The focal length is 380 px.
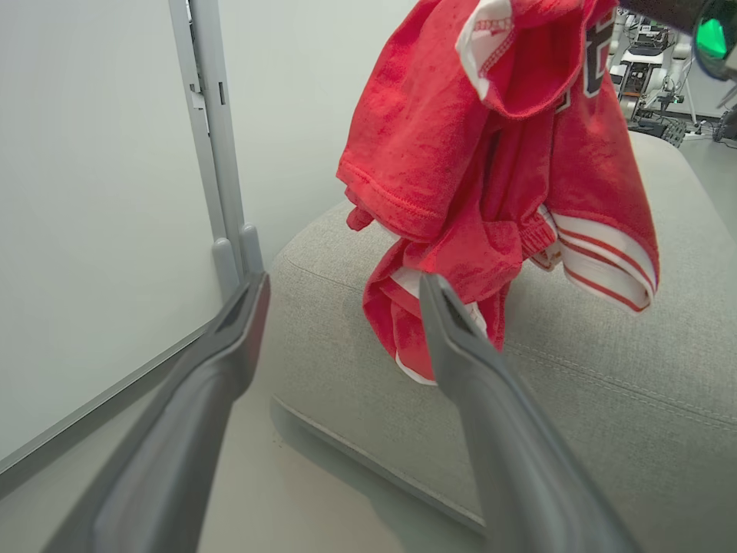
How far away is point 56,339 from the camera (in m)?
0.525

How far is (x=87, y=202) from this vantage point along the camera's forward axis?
513 mm

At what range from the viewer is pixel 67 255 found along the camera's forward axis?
0.507m

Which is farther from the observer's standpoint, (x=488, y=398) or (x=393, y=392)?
(x=393, y=392)

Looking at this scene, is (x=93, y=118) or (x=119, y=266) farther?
(x=119, y=266)

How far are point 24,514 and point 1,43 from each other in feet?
2.139

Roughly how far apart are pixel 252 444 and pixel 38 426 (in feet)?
1.147

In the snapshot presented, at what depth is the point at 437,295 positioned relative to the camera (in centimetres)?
11.0

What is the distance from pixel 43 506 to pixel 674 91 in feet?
12.624

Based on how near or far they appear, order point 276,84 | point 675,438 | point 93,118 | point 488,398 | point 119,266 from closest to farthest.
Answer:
point 488,398 → point 675,438 → point 93,118 → point 119,266 → point 276,84

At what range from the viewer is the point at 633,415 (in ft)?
1.046

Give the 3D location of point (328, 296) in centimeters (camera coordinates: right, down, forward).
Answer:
(-4.8, 2.4, 44.4)

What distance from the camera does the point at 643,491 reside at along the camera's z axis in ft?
1.047

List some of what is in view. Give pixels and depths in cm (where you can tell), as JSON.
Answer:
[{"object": "clothing", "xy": [457, 153]}, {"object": "seat", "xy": [649, 369], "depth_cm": 32.9}]

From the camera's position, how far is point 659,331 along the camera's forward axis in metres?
0.354

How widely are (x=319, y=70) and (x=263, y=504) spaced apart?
872mm

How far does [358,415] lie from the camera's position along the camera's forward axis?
0.465 metres

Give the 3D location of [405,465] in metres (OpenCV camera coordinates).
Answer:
(0.046, 0.232, 0.455)
